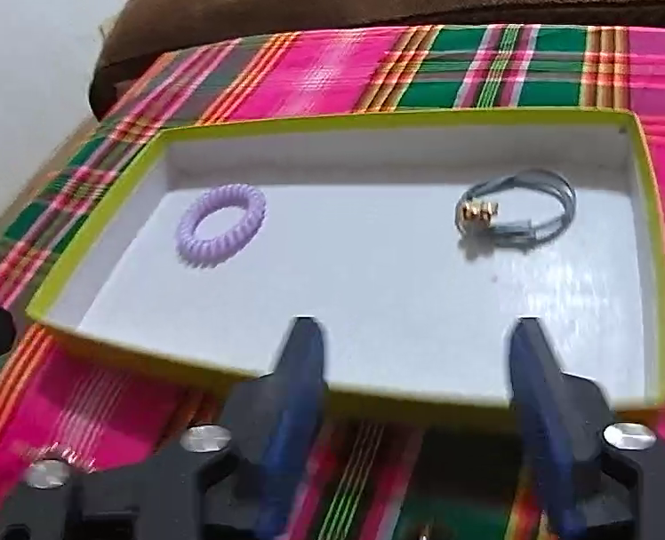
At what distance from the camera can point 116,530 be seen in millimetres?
74

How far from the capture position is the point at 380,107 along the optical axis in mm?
338

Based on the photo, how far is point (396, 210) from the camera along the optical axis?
0.880 feet

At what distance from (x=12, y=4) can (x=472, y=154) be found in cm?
151.1

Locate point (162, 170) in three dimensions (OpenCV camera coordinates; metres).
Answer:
(-0.110, -0.060, 0.336)

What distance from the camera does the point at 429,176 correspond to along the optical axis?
27.7cm

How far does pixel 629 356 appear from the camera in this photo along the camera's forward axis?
7.14 inches

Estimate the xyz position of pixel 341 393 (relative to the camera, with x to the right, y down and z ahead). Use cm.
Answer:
(0.2, 4.1, 17.8)

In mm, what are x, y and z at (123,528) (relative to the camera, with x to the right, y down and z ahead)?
(-33, 40, 73)

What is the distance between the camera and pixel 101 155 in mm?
401

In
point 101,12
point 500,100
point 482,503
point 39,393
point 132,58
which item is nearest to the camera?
point 482,503

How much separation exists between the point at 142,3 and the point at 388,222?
0.800m

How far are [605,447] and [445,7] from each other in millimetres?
673

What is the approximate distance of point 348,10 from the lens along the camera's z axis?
2.251ft

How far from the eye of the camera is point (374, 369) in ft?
0.703

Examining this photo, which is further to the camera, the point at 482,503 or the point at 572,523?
the point at 482,503

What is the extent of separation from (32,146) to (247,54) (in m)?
1.247

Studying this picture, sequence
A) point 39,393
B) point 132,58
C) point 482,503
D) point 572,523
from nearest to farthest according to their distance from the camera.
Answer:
point 572,523
point 482,503
point 39,393
point 132,58

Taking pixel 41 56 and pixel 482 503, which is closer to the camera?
pixel 482 503

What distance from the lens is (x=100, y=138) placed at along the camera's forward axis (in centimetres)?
42.0

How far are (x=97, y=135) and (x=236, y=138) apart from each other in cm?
18.6

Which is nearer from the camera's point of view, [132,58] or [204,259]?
[204,259]

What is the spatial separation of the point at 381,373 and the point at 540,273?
78mm
